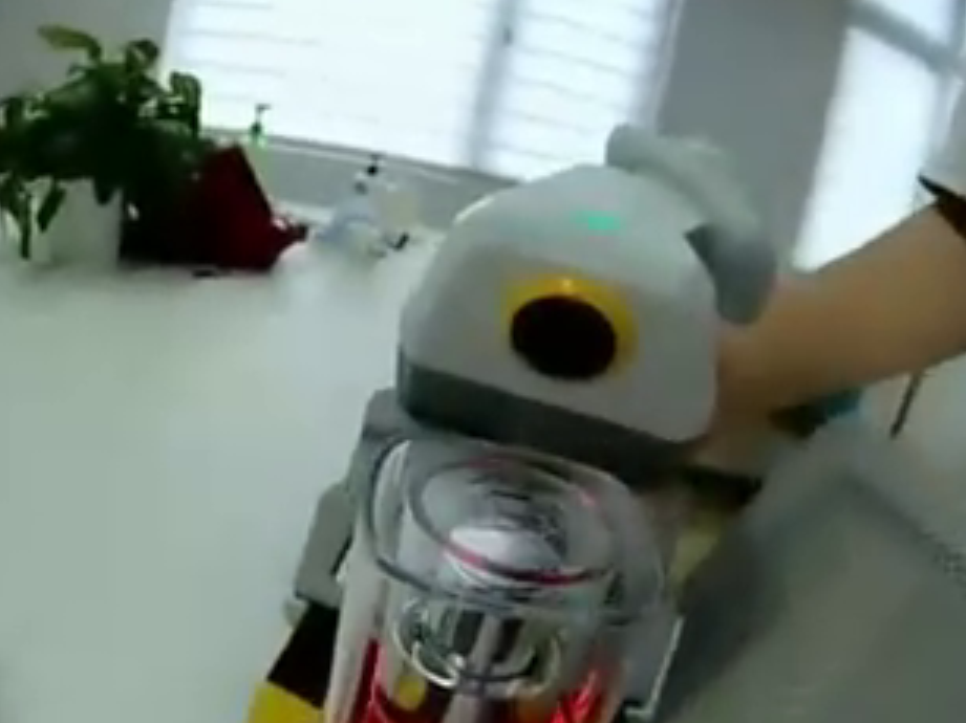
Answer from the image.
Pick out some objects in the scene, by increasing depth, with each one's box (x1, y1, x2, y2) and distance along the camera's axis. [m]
- red bag: [123, 145, 308, 270], 0.931 m
- clear plastic bottle: [371, 170, 422, 248], 1.482 m

